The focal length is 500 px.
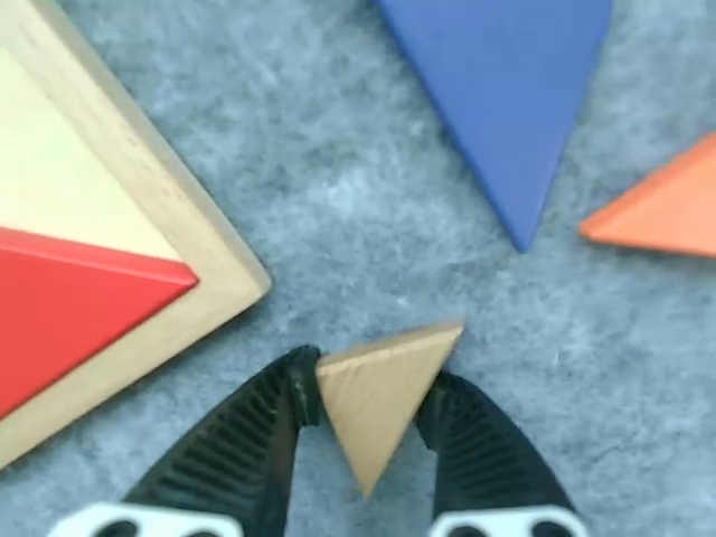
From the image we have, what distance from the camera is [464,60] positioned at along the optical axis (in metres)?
0.10

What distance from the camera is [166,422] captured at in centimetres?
13.7

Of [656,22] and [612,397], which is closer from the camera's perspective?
[656,22]

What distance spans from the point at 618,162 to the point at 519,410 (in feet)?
0.21

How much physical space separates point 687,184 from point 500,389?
62 millimetres

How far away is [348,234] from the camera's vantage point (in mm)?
115

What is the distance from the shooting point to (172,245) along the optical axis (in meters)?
0.11

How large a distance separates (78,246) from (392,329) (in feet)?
0.24

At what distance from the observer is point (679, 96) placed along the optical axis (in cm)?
10.0

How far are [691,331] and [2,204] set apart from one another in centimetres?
15.9

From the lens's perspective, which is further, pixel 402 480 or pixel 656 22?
pixel 402 480

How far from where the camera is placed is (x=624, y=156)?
0.344 ft

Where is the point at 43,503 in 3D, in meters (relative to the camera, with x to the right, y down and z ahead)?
(-0.099, 0.071, 0.151)

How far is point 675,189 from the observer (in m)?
0.10

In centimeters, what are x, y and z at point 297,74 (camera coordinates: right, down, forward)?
(-1.6, -4.0, 10.5)

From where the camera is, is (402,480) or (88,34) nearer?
(88,34)

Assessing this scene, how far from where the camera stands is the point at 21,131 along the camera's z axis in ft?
0.35

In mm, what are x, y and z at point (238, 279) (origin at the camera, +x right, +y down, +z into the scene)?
(-29, 2, 110)

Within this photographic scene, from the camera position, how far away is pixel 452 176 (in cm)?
10.9

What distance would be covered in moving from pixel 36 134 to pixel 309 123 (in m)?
0.06

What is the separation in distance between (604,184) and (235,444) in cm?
9.1
